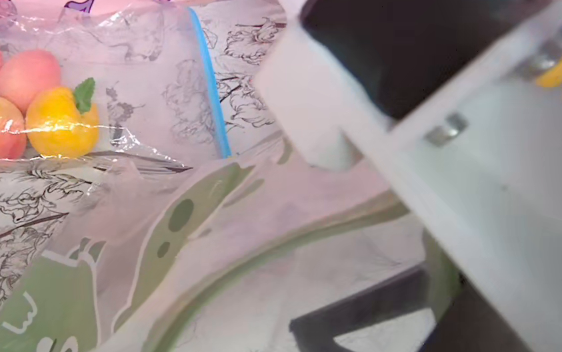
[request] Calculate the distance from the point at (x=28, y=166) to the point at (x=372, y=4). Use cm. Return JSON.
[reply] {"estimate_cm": 41.8}
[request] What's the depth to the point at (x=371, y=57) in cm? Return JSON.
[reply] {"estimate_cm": 9.2}
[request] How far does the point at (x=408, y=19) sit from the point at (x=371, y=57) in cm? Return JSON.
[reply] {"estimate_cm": 0.8}
